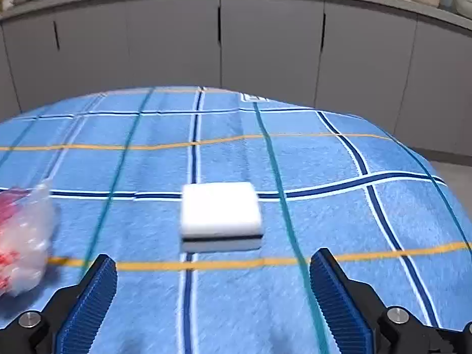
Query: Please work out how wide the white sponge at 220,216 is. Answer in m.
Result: approximately 0.06 m
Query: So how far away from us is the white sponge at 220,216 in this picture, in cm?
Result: approximately 21 cm
